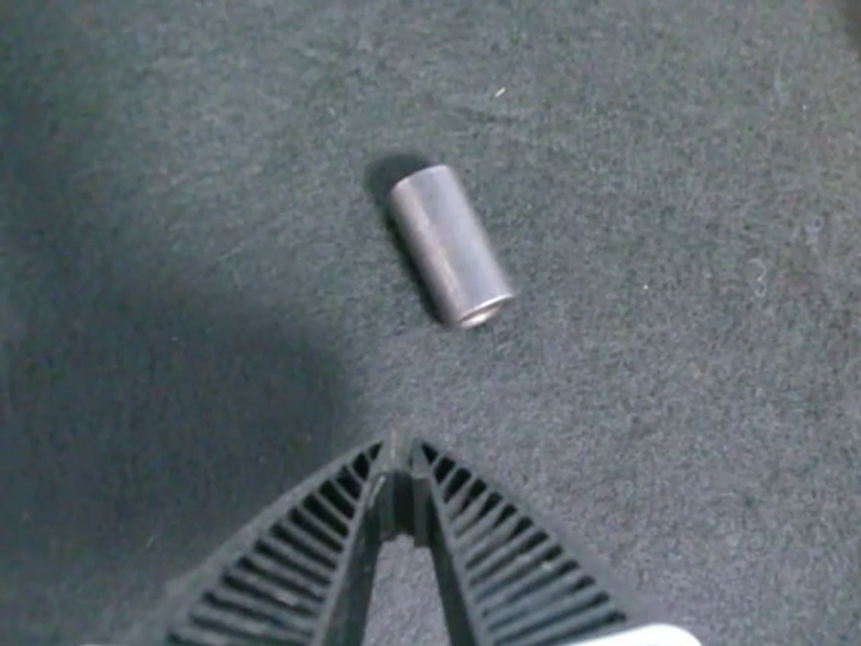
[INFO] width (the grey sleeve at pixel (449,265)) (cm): 1.6
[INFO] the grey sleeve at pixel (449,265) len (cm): 3.4
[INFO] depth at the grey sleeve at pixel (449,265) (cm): 14.3
